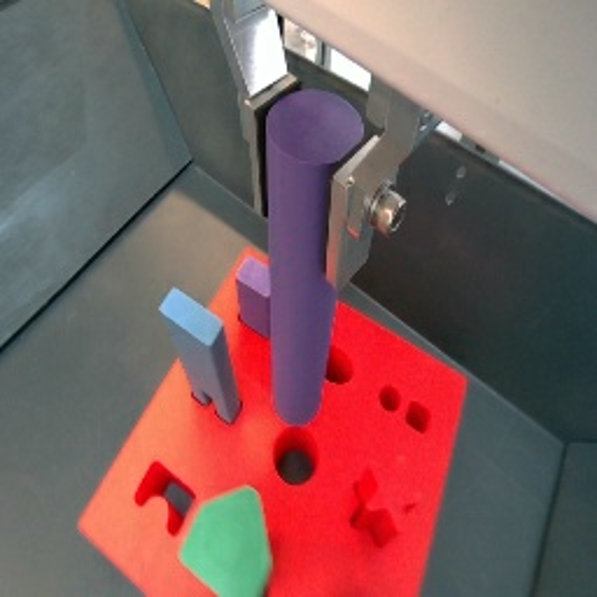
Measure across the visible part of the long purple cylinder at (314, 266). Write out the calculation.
Real span ~ 15.7 cm
Edges: (314, 92), (314, 416)
Apparent span = 416 - 92 = 324 px
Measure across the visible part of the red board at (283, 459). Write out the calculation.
Real span ~ 23.9 cm
Edges: (142, 420), (438, 502)
Apparent span = sqrt((438 - 142)**2 + (502 - 420)**2) = 307 px
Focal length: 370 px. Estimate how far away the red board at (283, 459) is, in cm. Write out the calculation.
Distance = focal length * real span / apparent span = 370 * 23.9 / 307 = 28.8 cm
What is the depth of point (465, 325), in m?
0.361
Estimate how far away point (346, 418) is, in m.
0.302
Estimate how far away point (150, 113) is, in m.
0.469
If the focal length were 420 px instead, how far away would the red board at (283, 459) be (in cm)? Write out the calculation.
Distance = focal length * real span / apparent span = 420 * 23.9 / 307 = 32.7 cm
